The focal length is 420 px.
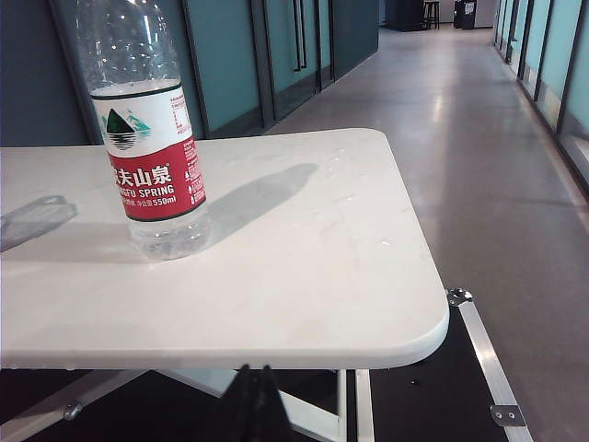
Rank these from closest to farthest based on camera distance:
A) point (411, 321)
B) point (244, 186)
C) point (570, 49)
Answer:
point (411, 321) < point (244, 186) < point (570, 49)

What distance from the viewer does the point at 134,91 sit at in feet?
0.896

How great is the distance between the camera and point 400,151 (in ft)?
9.827

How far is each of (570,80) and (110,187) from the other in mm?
3128

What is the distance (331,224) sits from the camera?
1.193ft

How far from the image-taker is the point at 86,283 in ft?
1.017

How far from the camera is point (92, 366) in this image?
0.247 meters

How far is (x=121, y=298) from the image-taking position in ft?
0.951

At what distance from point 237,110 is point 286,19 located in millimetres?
1295

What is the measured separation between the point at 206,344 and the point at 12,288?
17.5 cm

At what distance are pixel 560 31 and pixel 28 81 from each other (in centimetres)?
338.0

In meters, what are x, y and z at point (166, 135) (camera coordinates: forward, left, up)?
(0.290, 0.092, 0.058)

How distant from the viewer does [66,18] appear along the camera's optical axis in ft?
5.706

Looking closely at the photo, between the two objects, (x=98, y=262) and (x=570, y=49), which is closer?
(x=98, y=262)

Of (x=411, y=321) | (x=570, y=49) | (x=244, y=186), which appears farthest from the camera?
(x=570, y=49)

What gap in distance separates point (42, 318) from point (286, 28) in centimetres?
412.9

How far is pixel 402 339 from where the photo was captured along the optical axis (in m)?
0.235

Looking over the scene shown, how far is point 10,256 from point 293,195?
0.254 meters

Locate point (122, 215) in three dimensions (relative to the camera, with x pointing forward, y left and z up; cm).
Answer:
(41.2, 17.4, 0.4)

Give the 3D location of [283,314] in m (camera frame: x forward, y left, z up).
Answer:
(0.261, 0.010, -0.059)

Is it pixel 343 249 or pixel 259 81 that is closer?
pixel 343 249

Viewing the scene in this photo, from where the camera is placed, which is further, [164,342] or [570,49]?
[570,49]

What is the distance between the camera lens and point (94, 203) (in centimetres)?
44.7
